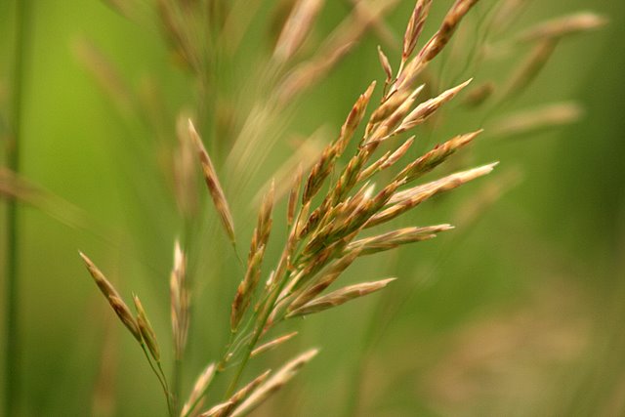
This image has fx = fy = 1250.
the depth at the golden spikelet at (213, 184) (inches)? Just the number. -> 8.5
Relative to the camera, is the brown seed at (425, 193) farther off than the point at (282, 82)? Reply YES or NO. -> NO
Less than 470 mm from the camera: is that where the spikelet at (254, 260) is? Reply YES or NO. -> YES
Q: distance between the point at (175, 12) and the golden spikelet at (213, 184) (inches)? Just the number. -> 3.0
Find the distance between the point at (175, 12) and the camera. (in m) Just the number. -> 0.279
